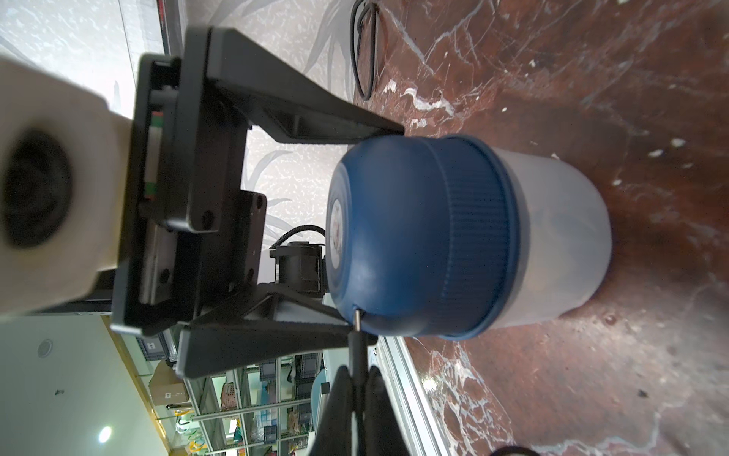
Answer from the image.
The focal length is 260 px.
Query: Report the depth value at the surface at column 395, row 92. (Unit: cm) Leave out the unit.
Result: 33.6
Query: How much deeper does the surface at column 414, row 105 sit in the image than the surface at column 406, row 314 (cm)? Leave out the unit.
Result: 19.5
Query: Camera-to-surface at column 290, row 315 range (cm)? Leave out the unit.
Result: 13.9
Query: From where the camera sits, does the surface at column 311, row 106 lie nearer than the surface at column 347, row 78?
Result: yes
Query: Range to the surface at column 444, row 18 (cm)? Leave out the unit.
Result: 23.4
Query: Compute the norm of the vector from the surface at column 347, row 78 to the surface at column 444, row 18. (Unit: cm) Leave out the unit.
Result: 39.7
